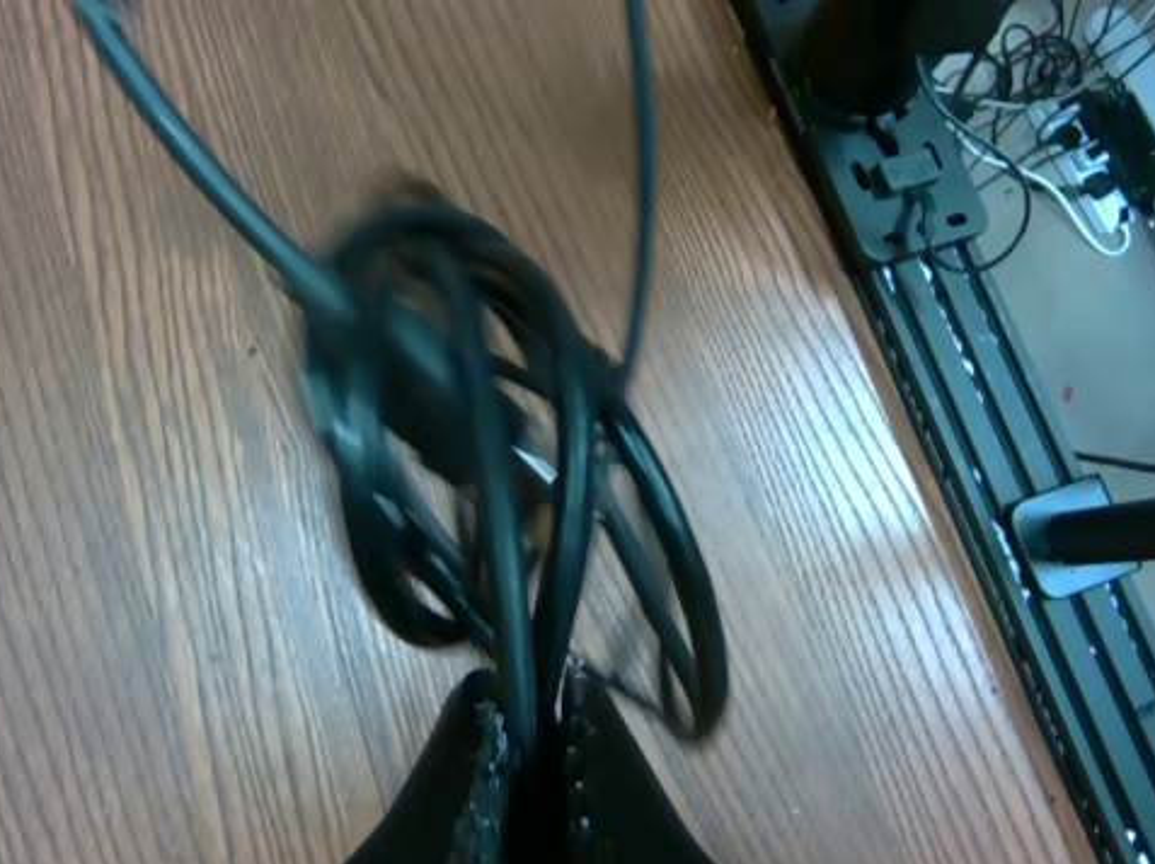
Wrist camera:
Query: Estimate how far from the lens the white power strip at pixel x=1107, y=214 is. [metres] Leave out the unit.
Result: 1.402
